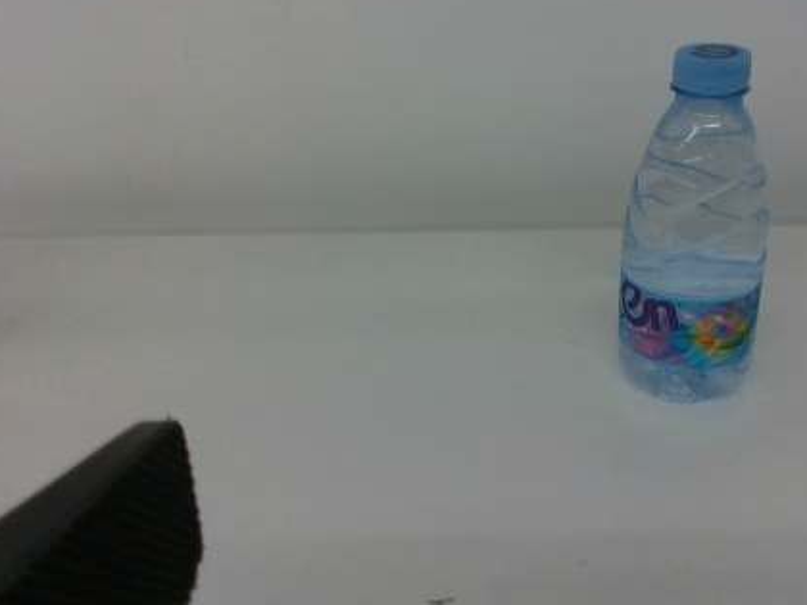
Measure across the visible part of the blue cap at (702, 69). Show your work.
Actual span ~ 3.0 cm
Edge pixels: (675, 69), (750, 69)
Apparent span = 750 - 675 = 75 px
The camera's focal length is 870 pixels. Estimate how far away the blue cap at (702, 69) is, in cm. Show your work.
Depth = focal length * actual span / apparent span = 870 * 3.0 / 75 = 34.8 cm
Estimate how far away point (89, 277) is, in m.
0.560
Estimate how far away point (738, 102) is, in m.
0.368
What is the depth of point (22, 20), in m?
0.587
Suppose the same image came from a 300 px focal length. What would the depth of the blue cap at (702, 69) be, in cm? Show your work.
Depth = focal length * actual span / apparent span = 300 * 3.0 / 75 = 12.0 cm
